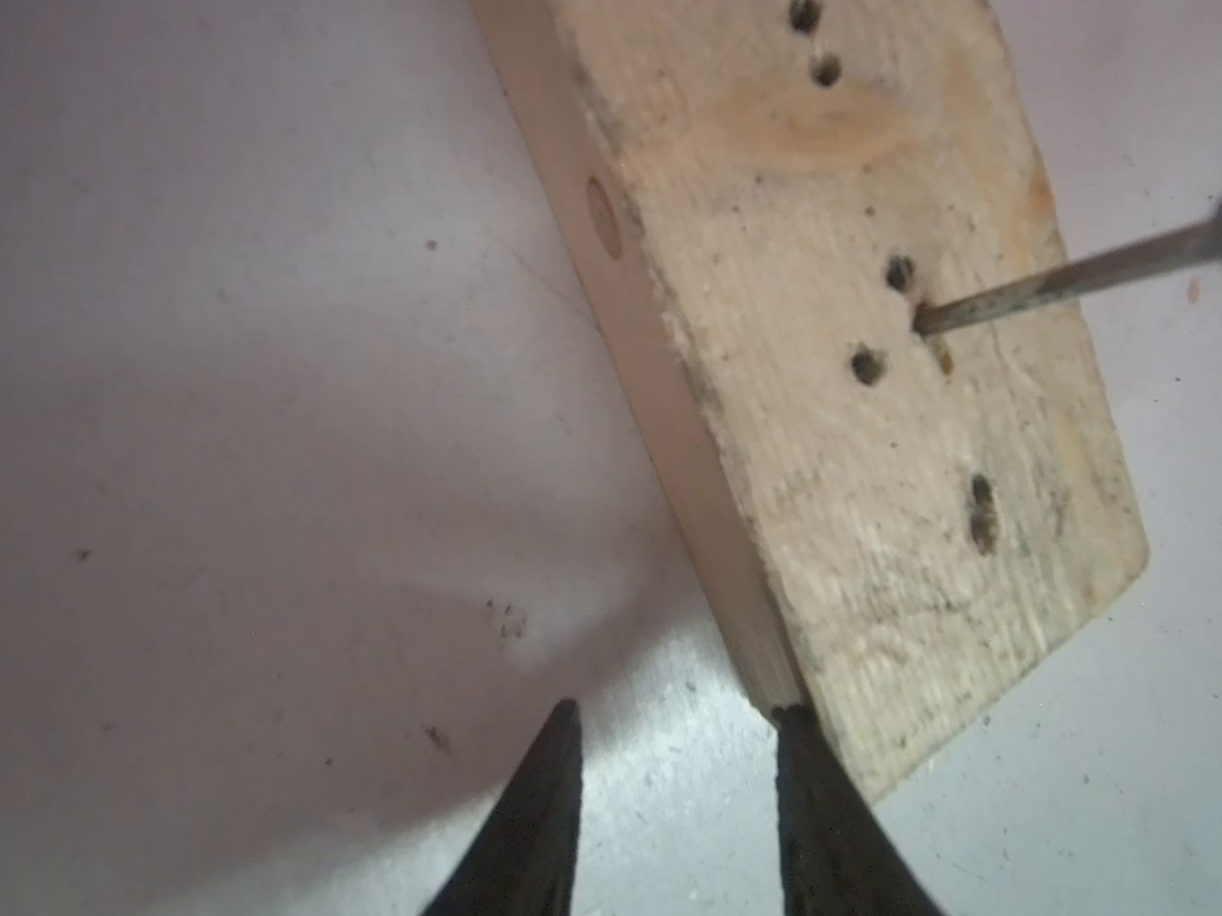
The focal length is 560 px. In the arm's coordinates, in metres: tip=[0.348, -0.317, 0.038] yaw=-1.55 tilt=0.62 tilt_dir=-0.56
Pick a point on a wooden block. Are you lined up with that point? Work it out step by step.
Wooden block: pixel (763, 85)
Spot straight below the gripper: (631, 679)
Gap right in the image ≈ 0.008 m
Gap up in the image ≈ 0.098 m
Image right, in the arm's axes = (cos(yaw), sin(yaw)) = (cos(-1.55), sin(-1.55)) = (0.021, -1.000)
Image up, in the arm's axes = (-sin(yaw), cos(yaw)) = (1.000, 0.021)
Move = gap right × image right + gap up × image up = 0.008 × (0.021, -1.000) + 0.098 × (1.000, 0.021) = (0.098, -0.006) m
Target = tip + move = (0.348, -0.317) + (0.098, -0.006) = (0.446, -0.323) m
Length of the move = √(0.098² + (-0.006)²) = 0.098 m
Lined up (within 0.02 m)? 0.098 ≥ 0.02, so no
